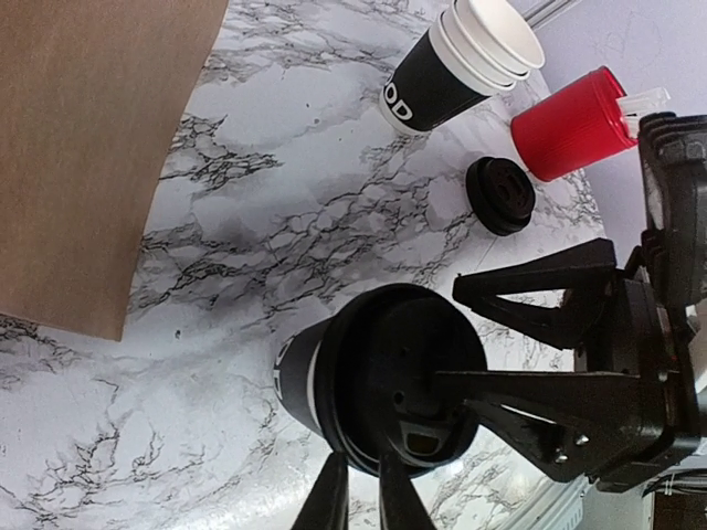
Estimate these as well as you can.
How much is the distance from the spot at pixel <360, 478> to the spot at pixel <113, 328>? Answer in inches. 7.8 inches
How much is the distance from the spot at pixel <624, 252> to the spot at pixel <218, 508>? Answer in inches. 28.6 inches
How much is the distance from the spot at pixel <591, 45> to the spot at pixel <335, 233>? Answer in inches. 26.7 inches
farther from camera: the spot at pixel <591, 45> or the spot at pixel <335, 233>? the spot at pixel <591, 45>
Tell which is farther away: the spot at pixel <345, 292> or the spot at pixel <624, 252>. the spot at pixel <624, 252>
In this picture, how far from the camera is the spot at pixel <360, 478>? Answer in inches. 9.7 inches
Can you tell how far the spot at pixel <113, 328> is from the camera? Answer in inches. 6.7 inches
